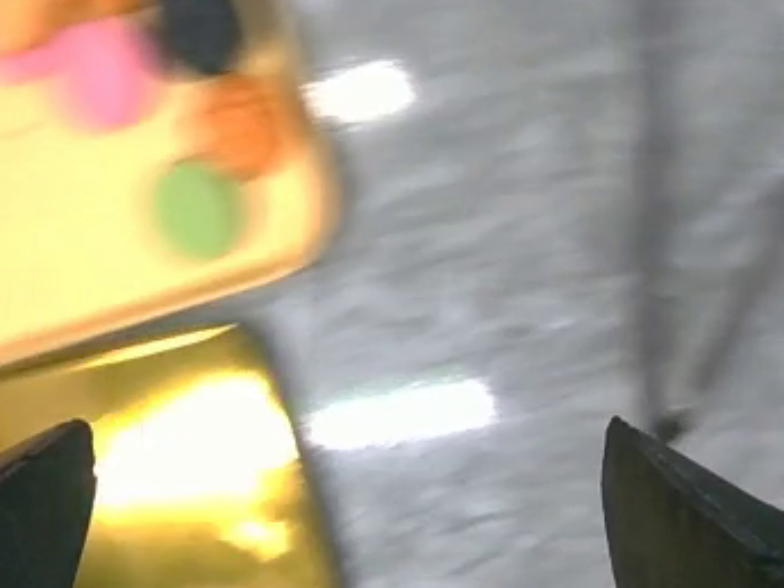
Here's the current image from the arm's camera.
Operator: Seen from the wrist camera, if a straight sideways move brings the gripper against the green cookie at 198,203, which side of the green cookie, left or right, gets touched?
[A] right [B] left
Robot: [A]
Operator: In the picture, is moving to the yellow tray at 207,580 from the centre a move away from or towards the left edge?
[A] away from [B] towards
Robot: [B]
